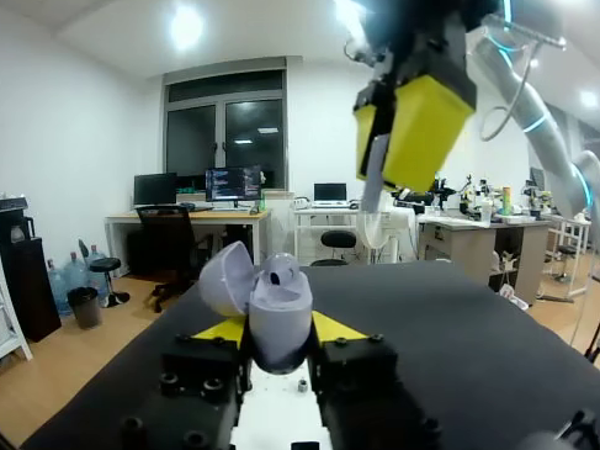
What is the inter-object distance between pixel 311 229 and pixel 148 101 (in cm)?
266.5

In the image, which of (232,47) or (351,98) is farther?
(351,98)

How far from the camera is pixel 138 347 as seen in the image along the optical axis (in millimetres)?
294

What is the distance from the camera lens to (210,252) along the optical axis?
2.11m

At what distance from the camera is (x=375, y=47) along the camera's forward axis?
0.12 m

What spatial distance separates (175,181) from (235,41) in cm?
162.5

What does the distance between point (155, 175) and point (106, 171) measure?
1.896 feet

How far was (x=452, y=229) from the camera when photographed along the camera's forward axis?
1.34 m

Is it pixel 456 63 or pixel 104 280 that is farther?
pixel 104 280

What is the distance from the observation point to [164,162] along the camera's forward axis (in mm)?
2999

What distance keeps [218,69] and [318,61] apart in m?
1.23

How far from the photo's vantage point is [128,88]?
90.46 inches

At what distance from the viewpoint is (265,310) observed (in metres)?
0.09

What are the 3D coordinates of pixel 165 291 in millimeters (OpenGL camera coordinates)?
(-1206, -617, -2075)

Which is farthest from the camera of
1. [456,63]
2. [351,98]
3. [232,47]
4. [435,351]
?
[351,98]

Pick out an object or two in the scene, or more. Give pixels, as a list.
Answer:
- open case (272, 298)

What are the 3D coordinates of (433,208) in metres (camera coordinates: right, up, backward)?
(0.996, 0.111, -1.754)

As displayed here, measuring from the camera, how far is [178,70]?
2.67m
